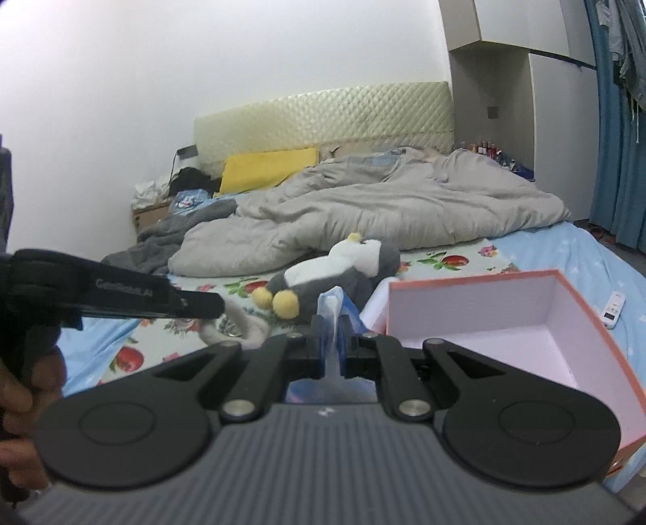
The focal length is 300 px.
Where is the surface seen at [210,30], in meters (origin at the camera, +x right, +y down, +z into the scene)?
(-0.846, -1.586, 1.618)

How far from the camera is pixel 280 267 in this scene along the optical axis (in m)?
0.800

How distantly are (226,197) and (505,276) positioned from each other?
5.013 ft

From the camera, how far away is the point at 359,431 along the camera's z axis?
0.162 ft

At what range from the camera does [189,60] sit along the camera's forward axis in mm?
1706

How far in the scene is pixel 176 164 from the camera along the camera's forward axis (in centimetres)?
201.3

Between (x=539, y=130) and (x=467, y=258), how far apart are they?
1460mm

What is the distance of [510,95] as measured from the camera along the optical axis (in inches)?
63.05

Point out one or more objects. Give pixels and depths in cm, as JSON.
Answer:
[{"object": "blue plastic bag", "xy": [336, 307], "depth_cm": 13.8}, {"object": "pink box", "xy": [565, 307], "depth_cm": 37.0}]

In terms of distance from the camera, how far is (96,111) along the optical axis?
4.300ft

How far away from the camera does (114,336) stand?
57.4 centimetres

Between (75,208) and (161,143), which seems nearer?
(75,208)

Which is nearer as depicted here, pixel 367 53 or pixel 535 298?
pixel 535 298

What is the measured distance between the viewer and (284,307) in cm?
49.3

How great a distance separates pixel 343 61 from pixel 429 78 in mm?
615

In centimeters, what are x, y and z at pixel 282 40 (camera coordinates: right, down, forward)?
(-31.1, -144.2, 168.9)

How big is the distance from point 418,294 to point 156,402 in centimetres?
44.7
